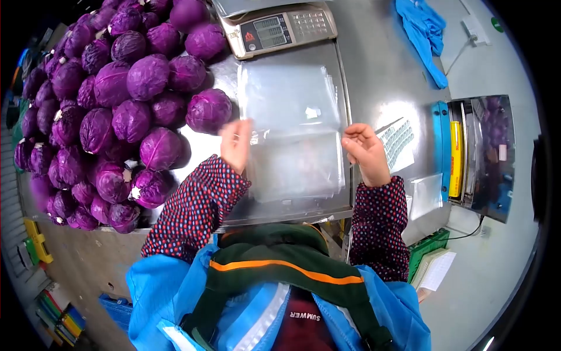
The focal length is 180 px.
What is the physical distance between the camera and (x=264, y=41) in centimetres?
39.1

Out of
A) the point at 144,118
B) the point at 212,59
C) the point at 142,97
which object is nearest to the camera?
the point at 142,97

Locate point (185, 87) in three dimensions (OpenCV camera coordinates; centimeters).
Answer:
(-21.0, -23.1, 36.8)

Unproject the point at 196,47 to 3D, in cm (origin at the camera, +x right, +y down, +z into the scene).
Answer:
(-19.3, -34.8, 34.5)

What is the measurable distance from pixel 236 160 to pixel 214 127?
0.112 meters

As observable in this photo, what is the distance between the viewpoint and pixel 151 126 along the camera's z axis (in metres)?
0.369

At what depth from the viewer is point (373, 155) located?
25.8 cm

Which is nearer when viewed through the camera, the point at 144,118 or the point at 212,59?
the point at 144,118

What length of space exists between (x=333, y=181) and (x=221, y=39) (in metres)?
0.512

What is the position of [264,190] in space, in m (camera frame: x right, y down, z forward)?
(-0.017, 0.028, 0.496)

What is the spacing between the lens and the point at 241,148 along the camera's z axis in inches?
13.08

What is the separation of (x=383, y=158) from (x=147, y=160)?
1.642ft

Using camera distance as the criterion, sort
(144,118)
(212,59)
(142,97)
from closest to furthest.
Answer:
1. (142,97)
2. (144,118)
3. (212,59)

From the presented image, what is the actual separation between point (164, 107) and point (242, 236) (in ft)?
1.212

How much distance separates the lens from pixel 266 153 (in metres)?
0.477

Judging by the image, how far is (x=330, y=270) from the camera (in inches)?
9.35

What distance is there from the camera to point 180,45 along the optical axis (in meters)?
0.390

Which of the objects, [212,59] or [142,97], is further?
[212,59]

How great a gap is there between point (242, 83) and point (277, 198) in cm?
33.8

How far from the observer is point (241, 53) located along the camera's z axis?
1.302ft

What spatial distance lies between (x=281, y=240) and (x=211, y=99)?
13.50 inches

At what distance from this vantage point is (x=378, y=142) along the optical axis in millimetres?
264
